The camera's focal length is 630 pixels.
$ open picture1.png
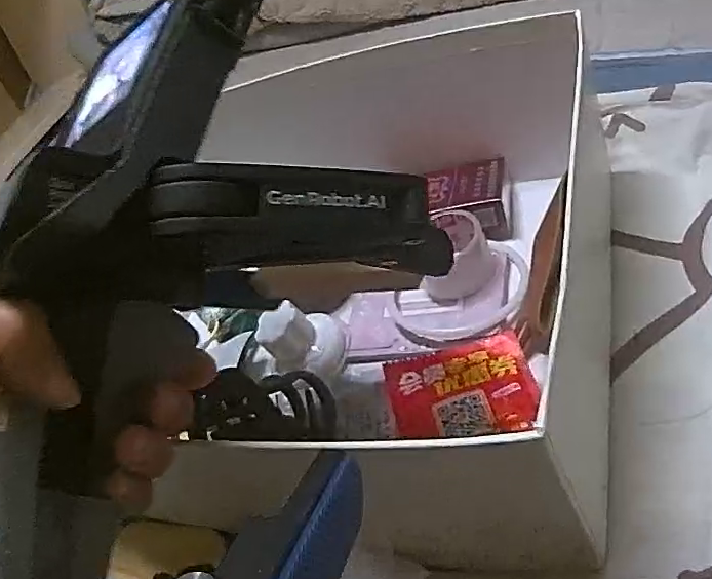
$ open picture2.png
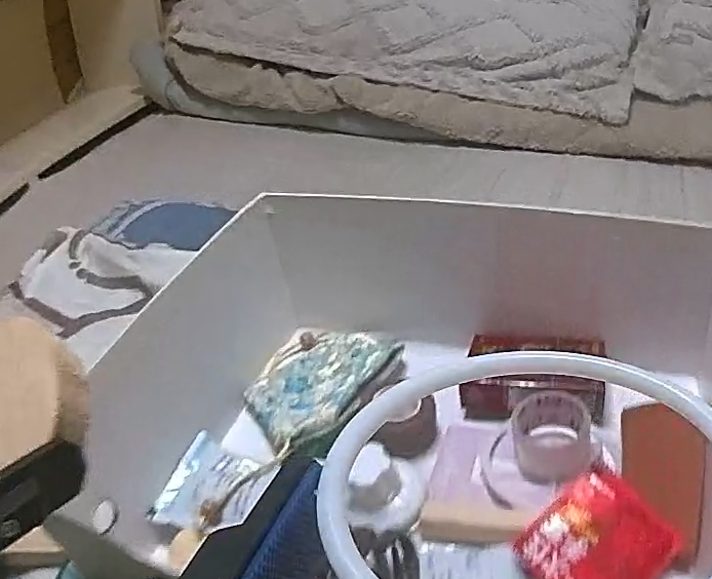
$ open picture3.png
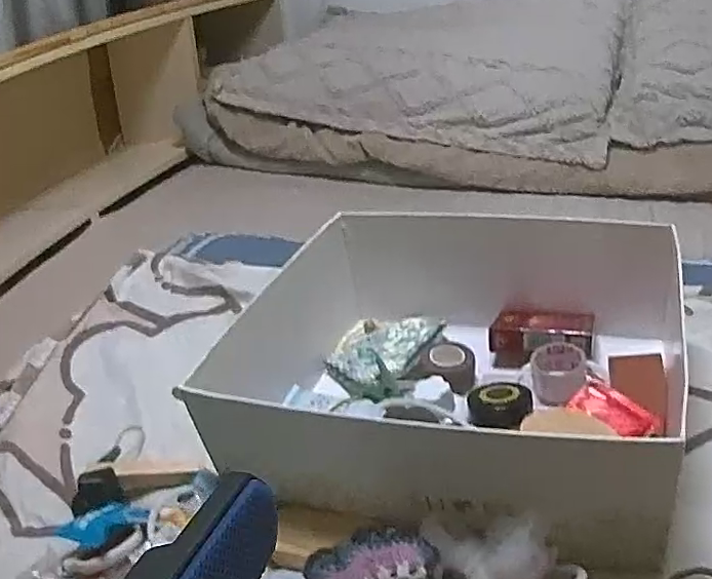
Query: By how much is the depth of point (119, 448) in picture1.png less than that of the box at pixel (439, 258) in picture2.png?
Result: 23.0 cm
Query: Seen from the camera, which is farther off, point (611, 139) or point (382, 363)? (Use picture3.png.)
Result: point (611, 139)
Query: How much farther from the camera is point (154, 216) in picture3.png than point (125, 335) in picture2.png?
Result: 64.3 cm
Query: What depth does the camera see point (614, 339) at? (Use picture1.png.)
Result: ~29.2 cm
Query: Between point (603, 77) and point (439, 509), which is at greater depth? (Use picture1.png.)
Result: point (603, 77)
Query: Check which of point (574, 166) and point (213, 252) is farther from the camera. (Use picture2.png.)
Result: point (574, 166)
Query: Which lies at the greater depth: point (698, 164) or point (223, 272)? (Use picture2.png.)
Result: point (698, 164)
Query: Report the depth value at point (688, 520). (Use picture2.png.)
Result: ~26.4 cm
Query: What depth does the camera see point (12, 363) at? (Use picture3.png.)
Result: ~65.7 cm
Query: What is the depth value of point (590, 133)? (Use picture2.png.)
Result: ~69.0 cm
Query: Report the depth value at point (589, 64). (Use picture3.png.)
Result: ~91.1 cm
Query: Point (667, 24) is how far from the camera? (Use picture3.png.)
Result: ~88.2 cm
